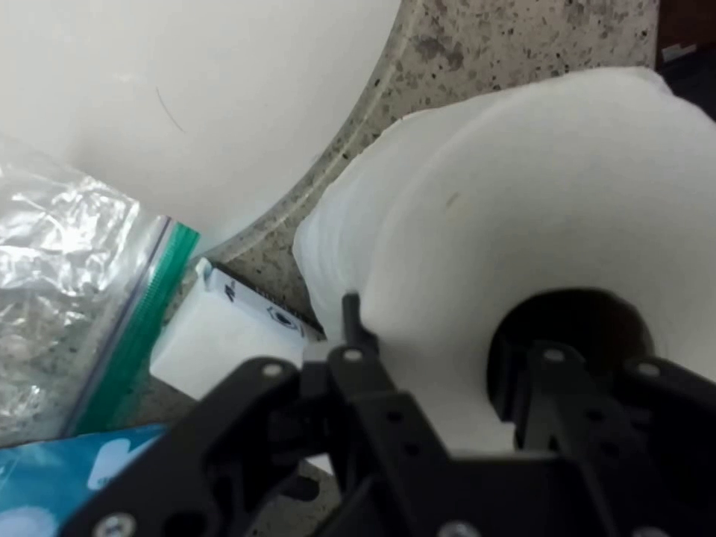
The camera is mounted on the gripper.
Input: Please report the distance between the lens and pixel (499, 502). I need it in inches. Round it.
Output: 3 in
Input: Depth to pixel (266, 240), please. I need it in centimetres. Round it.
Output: 24 cm
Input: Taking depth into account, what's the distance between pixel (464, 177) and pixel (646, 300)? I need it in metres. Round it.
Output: 0.06 m
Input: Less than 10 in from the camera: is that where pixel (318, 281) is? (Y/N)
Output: Y
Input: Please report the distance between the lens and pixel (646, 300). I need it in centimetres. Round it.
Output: 15 cm
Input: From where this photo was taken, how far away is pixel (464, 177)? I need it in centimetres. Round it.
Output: 13 cm
